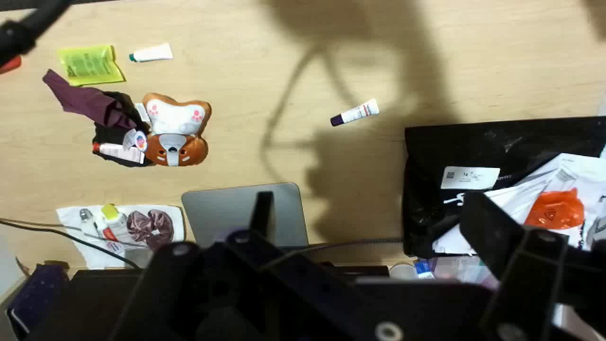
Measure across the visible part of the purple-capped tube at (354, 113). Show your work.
True span ≈ 8.5 cm
Opposite edges: (330, 121), (377, 106)
Apparent span = sqrt((377 - 330)^2 + (121 - 106)^2) = 49 px
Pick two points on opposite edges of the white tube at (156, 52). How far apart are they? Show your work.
True span ≈ 7.0 cm
Opposite edges: (129, 55), (172, 51)
Apparent span = sqrt((172 - 129)^2 + (55 - 51)^2) = 43 px
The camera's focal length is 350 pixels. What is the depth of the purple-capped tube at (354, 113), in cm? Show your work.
Depth = focal length * true span / apparent span = 350 * 8.5 / 49 = 60.7 cm
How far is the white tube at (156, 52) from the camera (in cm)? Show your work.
Depth = focal length * true span / apparent span = 350 * 7.0 / 43 = 57.0 cm
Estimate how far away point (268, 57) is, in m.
0.572
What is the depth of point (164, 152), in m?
0.595
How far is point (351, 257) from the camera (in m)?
0.768
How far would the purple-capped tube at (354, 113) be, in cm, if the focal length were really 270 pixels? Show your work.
Depth = focal length * true span / apparent span = 270 * 8.5 / 49 = 46.8 cm
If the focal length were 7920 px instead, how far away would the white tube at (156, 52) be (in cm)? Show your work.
Depth = focal length * true span / apparent span = 7920 * 7.0 / 43 = 1289.3 cm
